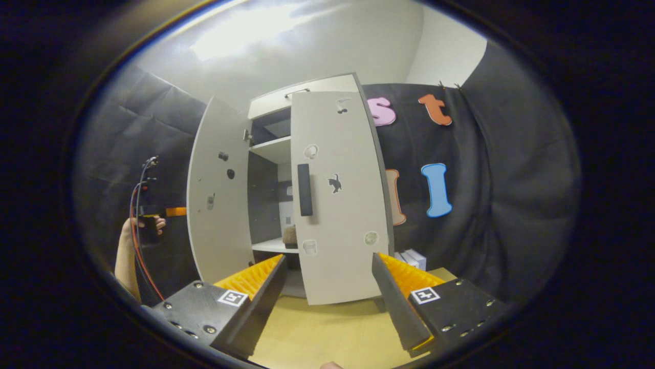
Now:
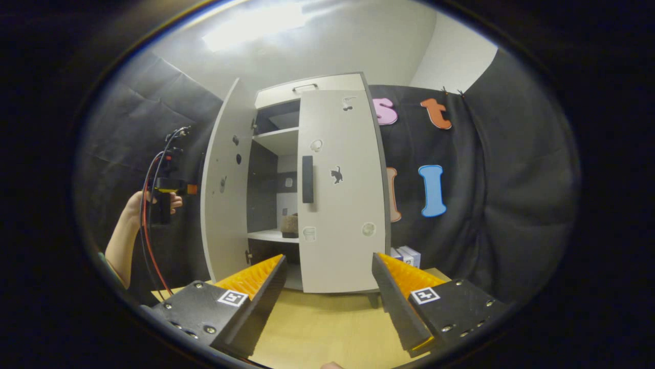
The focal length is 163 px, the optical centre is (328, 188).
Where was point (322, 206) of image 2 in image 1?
[321, 217]
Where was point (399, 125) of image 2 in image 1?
[398, 124]
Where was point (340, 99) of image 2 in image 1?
[334, 102]
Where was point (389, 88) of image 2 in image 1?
[385, 86]
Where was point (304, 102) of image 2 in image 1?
[294, 109]
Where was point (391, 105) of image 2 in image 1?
[388, 104]
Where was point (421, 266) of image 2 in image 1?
[427, 268]
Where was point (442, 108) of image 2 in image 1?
[441, 104]
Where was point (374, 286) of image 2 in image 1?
[377, 290]
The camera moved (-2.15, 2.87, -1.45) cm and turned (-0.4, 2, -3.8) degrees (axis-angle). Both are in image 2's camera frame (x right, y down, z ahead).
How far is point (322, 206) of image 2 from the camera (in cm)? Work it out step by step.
In image 1: (321, 217)
Lens distortion: small
Corrected for the turn = (321, 217) rotated by (0.4, -2, 3.8) degrees = (313, 215)
Disparity in x = 313 - 322 = -9 px, too small to triangulate
Estimated depth ≈ 44.0 cm
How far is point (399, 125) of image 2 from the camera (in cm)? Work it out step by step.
In image 1: (398, 124)
Lens distortion: too large to triangulate
Estimated depth ≈ 82.5 cm
